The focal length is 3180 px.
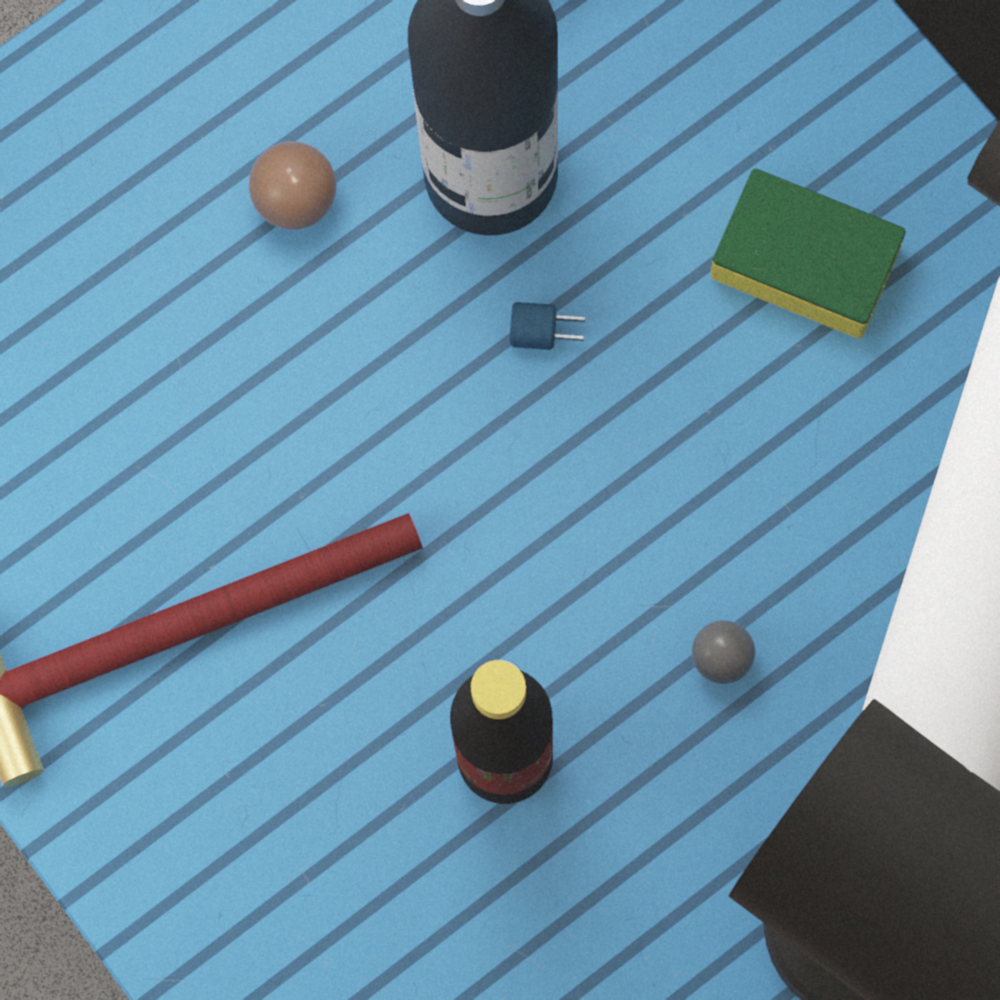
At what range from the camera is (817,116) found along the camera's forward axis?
2.083m

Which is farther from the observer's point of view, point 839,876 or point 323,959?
point 323,959

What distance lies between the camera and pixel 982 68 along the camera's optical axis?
2.556 metres

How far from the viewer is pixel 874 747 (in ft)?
3.780

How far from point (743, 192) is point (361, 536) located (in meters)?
0.329

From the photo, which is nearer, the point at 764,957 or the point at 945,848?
the point at 945,848

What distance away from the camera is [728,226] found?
2026mm

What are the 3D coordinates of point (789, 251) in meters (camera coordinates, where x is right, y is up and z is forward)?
(0.184, 0.158, 2.021)

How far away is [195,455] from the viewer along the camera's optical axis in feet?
6.672

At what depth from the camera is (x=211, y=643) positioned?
200.3 centimetres

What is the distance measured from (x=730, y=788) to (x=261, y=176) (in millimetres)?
489

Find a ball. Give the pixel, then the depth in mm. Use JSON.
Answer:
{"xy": [292, 185], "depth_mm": 2019}

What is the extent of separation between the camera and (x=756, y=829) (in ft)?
6.457

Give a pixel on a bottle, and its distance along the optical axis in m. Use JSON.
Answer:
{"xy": [502, 733], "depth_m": 1.808}

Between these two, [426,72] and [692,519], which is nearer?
[426,72]

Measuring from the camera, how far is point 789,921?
1159 millimetres

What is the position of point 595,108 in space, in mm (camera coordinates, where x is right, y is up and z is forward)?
(63, 257, 2087)

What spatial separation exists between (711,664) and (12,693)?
434 millimetres

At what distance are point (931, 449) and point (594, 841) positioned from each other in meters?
0.331
